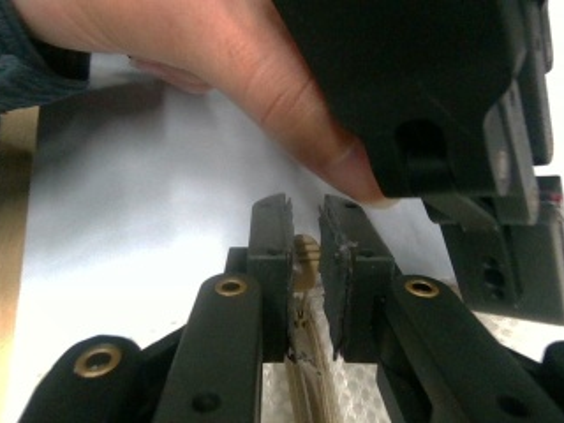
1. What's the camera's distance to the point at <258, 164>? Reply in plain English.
Estimated at 150 millimeters.
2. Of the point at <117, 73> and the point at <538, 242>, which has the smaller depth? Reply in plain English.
Looks like the point at <538, 242>.
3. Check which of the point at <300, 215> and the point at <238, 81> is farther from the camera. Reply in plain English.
the point at <300, 215>
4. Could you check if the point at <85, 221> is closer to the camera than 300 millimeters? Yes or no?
yes
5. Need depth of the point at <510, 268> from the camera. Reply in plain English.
Around 87 millimeters.
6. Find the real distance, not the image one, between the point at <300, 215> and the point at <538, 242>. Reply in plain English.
I'd say 70 millimeters.
